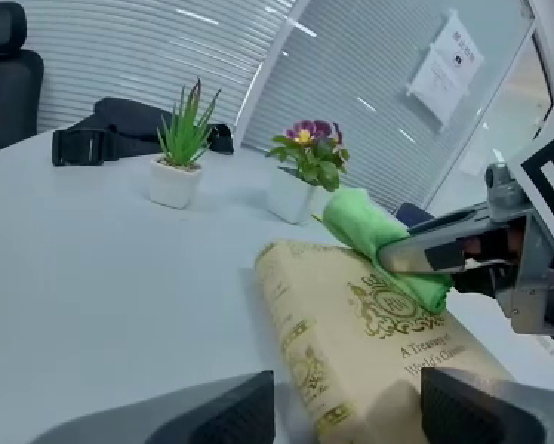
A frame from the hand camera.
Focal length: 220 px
> Estimate depth: point (430,163).
100.8 cm
> depth from camera for point (351,154)
91.0 cm
> Is point (185,126) more in the foreground than point (499,209)? (Y/N)
N
> Check: point (292,351) nearer than 6 cm to camera? (Y/N)
N
> Find the distance between point (479,259) and the camera.
11.0 cm
> I'd like the distance from the camera to point (258,247).
24.6 cm
> Quick check: how far is point (499,209) from point (185,126)?
29.2 cm
> I'd like to know the distance between point (351,154) and point (292,351).
92.9 cm
